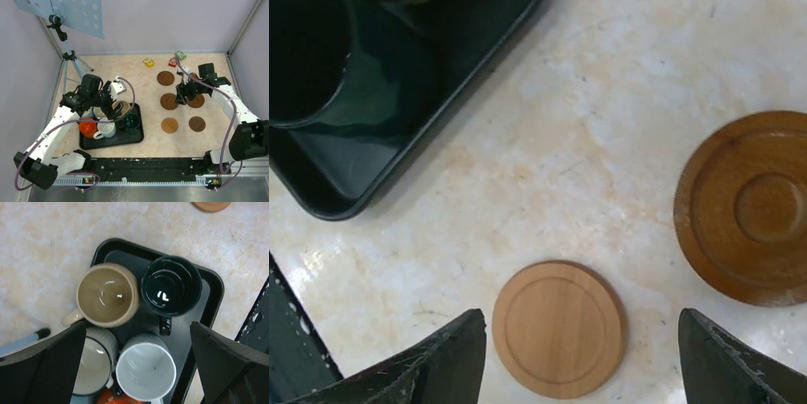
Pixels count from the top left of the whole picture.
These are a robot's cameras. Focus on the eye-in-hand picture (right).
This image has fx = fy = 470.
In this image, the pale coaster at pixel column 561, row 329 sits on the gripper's left.
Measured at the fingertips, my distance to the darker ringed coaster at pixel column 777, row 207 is 16 cm.
